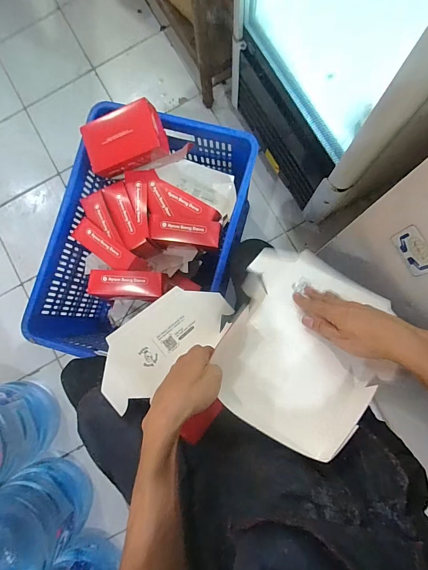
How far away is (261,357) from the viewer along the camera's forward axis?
471mm

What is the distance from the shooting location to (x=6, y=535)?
28.79 inches

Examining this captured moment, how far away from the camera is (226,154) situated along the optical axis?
33.19 inches

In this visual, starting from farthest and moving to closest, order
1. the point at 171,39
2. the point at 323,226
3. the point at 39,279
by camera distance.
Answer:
the point at 171,39 > the point at 323,226 > the point at 39,279

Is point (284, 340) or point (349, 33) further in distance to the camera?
point (349, 33)

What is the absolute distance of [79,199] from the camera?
2.645 ft

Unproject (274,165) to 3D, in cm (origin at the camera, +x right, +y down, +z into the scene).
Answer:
(19.7, -38.6, 105.4)

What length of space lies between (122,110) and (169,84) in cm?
60.0

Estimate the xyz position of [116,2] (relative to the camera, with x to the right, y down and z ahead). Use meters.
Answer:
(-0.372, -1.077, 1.250)

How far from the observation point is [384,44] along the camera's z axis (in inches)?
28.57

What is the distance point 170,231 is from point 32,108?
938mm

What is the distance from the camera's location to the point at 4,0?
1.309 m

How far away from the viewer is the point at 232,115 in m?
1.173

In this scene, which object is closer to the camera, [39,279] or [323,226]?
[39,279]

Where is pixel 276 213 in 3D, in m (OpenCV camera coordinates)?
(0.216, -0.248, 1.125)

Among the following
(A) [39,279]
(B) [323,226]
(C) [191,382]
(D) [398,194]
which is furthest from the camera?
(B) [323,226]

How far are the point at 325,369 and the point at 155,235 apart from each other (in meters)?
0.490

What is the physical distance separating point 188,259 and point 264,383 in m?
0.489

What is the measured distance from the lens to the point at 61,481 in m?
1.007

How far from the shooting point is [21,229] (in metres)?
1.186

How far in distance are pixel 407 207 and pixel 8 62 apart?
1560 millimetres

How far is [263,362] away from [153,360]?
193mm
